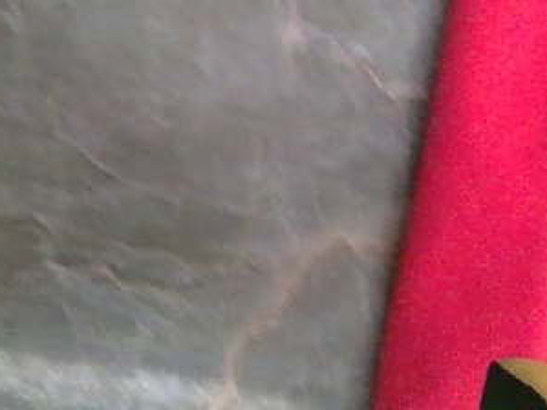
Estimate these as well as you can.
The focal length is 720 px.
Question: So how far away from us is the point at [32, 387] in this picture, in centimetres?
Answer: approx. 13.1 centimetres

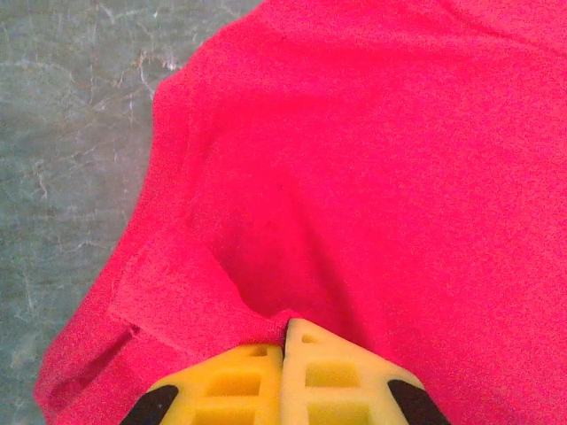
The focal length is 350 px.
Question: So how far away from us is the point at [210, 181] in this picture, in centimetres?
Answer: approx. 18.7 centimetres

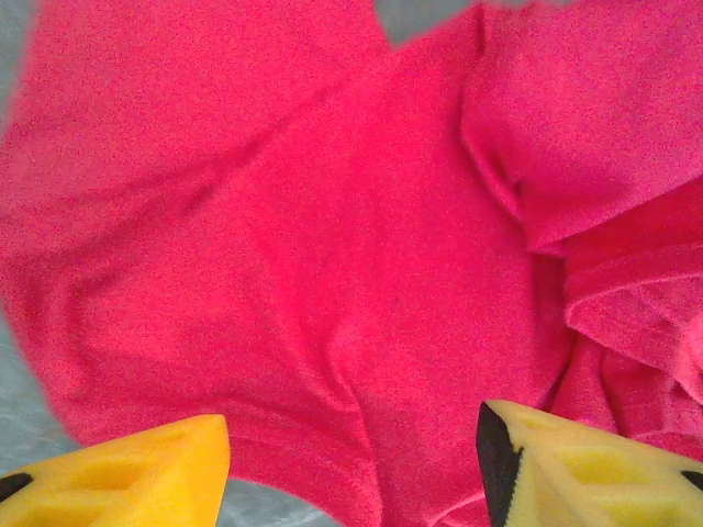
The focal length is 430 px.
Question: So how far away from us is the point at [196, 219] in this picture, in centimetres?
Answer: approx. 20.1 centimetres

